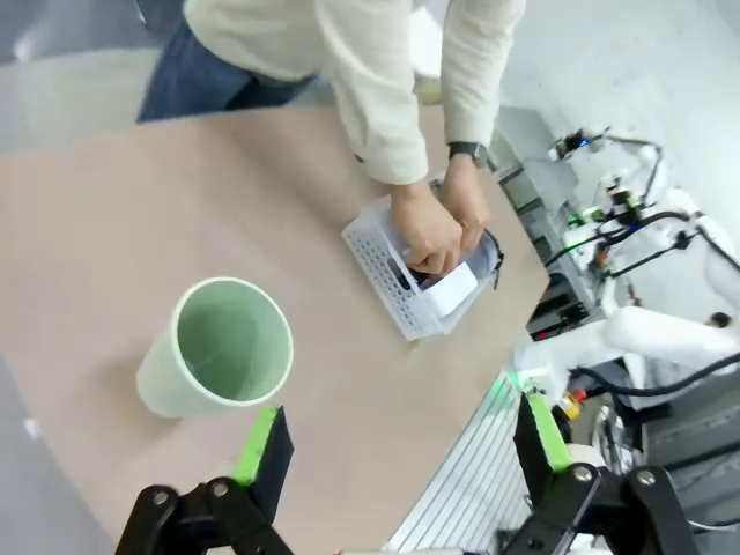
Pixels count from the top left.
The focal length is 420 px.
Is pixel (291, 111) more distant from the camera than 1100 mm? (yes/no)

no

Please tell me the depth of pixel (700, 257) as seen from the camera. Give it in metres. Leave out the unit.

2.968

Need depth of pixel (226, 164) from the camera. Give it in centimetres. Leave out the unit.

50.6

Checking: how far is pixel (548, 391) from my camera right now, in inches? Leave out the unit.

42.6

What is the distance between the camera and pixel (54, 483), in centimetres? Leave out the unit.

25.1

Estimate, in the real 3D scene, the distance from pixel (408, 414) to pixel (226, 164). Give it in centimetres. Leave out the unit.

42.5

